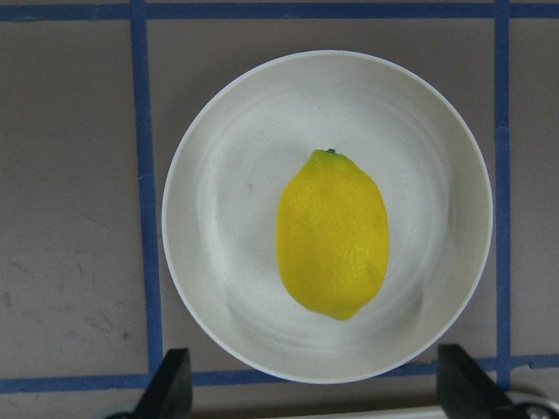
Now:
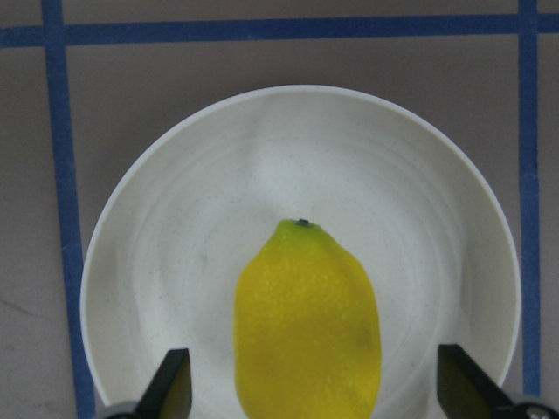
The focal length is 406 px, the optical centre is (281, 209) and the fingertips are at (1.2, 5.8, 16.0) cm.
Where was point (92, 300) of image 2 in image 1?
[169, 210]
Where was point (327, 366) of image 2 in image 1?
[352, 242]
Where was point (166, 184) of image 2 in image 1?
[224, 127]
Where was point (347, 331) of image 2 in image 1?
[366, 219]
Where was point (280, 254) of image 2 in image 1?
[317, 169]
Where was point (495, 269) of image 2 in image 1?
[474, 196]
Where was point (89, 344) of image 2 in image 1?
[167, 242]
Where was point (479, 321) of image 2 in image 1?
[462, 238]
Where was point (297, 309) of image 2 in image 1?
[330, 204]
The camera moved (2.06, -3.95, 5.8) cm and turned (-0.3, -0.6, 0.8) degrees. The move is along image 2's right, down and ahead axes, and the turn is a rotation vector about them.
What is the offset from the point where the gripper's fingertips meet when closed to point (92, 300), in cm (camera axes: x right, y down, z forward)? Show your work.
In image 1: (169, 210)
Lens distortion: small
Without the rotation = (169, 210) rotated by (0.3, 0.6, -0.8) degrees = (174, 209)
Shift in y = 209 - 300 = -91 px
Pixels from centre = 209 - 209 = 0 px
Depth = (focal length × move down - pixels from centre × move ahead) / shift = (406 × (-3.95) - 0 × 5.8) / (-91) = (-1603.7 - 0) / (-91) = -1603.7 / (-91) = 17.6 cm
Right of the camera = (x - centre x) × depth / focal length = (92 - 281) × 17.6 / 406 = -8.2 cm
Down from the camera = (y - centre y) × depth / focal length = (300 - 209) × 17.6 / 406 = 3.9 cm
Offset = (right, down, depth) - fingertips = (-8.2, 3.9, 17.6) - (1.2, 5.8, 16.0) = (-9.4, -1.9, 1.6) cm
Would the fingertips close on that exact spot? no
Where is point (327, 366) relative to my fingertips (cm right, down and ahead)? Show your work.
In image 1: (352, 242)
Lens distortion: small
Without the rotation = (352, 242) rotated by (0.3, 0.6, -0.8) degrees = (357, 239)
Shift in y = 239 - 366 = -127 px
Pixels from centre = 239 - 209 = 30 px
Depth = (focal length × move down - pixels from centre × move ahead) / shift = (406 × (-3.95) - 30 × 5.8) / (-127) = (-1603.7 - 174) / (-127) = -1777.7 / (-127) = 14.0 cm
Right of the camera = (x - centre x) × depth / focal length = (327 - 281) × 14.0 / 406 = 1.6 cm
Down from the camera = (y - centre y) × depth / focal length = (366 - 209) × 14.0 / 406 = 5.4 cm
Offset = (right, down, depth) - fingertips = (1.6, 5.4, 14.0) - (1.2, 5.8, 16.0) = (0.4, -0.4, -2.0) cm
Would the fingertips close on that exact spot? yes
